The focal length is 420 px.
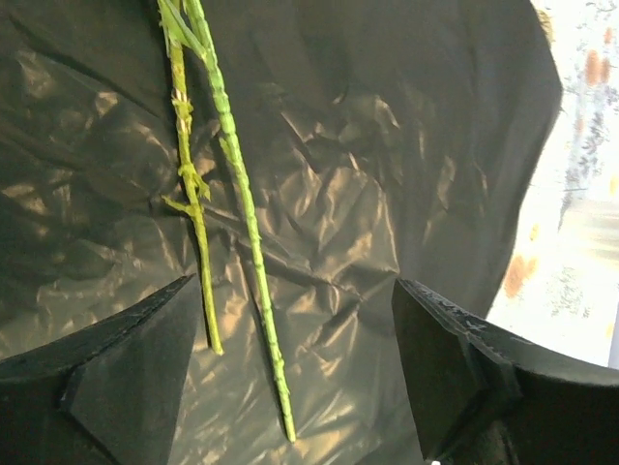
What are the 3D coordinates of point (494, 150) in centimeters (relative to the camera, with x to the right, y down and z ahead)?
(15.2, -6.7, 34.3)

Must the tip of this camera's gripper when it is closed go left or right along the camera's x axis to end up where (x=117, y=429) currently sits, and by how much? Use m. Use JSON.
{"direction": "left", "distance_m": 0.034}

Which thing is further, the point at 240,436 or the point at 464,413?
the point at 240,436

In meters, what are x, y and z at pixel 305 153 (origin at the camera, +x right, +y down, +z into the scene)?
(-0.003, -0.044, 0.231)

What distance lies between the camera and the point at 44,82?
153 mm

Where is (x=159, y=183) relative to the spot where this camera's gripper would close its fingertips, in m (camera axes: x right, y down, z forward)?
(-0.062, -0.042, 0.035)

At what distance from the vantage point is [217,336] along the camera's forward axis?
0.210 metres

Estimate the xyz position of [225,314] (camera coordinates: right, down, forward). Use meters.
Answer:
(-0.044, 0.043, 0.216)

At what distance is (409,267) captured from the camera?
0.303m

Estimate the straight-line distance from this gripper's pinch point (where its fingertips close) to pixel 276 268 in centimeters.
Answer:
8.4

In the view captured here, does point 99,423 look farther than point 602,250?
No

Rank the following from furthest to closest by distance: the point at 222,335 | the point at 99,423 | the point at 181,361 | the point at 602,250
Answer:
the point at 602,250 > the point at 222,335 > the point at 181,361 > the point at 99,423

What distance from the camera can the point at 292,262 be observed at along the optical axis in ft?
0.782

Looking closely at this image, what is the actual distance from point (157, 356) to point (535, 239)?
1.443 ft

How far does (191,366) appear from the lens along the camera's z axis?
0.680 feet

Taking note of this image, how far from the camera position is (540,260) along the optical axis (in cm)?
45.7

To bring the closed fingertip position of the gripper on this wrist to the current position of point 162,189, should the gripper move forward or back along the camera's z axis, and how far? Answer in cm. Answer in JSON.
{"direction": "forward", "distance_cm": 3.6}

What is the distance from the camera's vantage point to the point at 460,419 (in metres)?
0.086

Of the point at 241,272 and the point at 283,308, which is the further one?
the point at 283,308

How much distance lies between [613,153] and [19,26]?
2.163 ft

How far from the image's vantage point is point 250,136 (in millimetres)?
209

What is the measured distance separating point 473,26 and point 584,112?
0.264 m

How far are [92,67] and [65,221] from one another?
2.43 inches

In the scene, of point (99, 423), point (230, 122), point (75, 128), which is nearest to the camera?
point (99, 423)

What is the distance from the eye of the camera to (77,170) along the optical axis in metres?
0.163

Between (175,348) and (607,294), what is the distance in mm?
704

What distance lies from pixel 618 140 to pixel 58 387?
0.699 m
